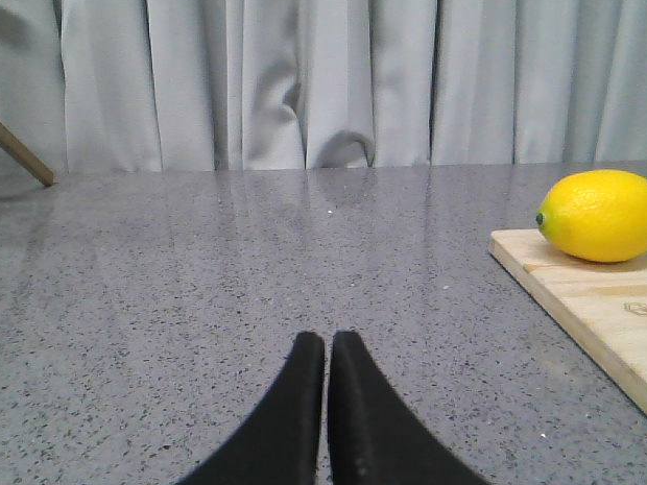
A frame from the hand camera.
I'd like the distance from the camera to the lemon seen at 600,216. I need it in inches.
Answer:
13.1 in.
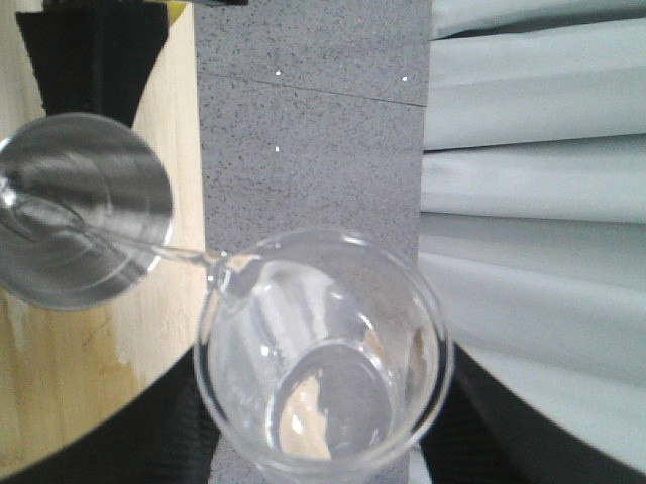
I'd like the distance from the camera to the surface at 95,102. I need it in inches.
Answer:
5.3 in.
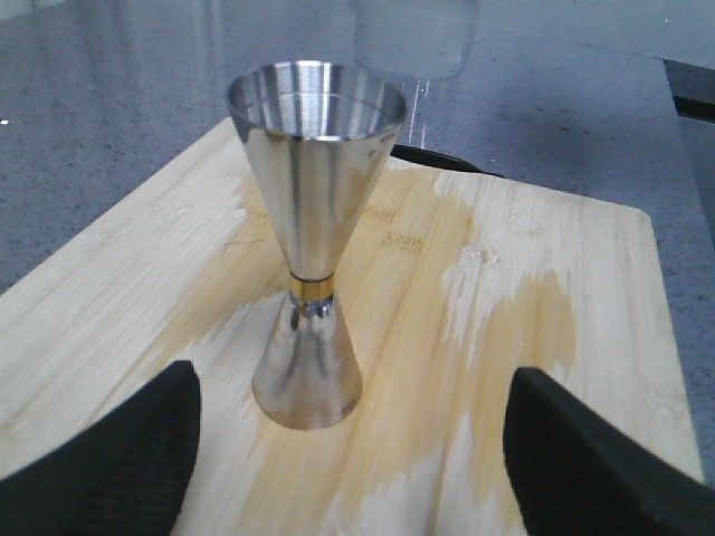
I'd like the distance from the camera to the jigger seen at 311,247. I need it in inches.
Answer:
6.0 in.
